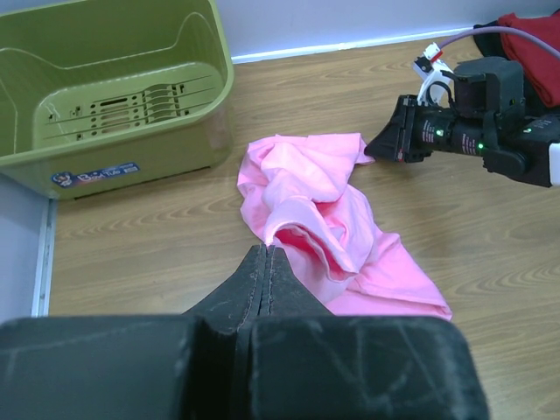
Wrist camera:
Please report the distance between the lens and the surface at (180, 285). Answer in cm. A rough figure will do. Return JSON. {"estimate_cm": 52}
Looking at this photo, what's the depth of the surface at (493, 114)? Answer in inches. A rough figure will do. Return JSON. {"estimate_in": 16}
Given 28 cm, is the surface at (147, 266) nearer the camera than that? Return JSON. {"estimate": false}
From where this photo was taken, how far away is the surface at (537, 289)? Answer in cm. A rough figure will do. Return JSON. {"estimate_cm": 51}
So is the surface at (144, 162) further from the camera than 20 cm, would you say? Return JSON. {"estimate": true}
